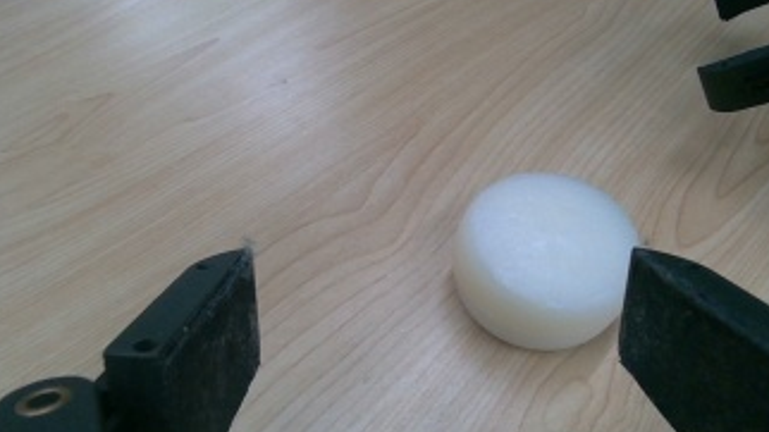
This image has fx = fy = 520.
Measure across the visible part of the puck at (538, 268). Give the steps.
True size ≈ 6.7 cm
Edge pixels: (519, 347), (562, 175)
Size in the image = √((562 - 519)² + (347 - 175)²) = 177 px
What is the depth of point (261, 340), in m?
0.198
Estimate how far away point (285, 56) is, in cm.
30.4
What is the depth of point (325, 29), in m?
0.320
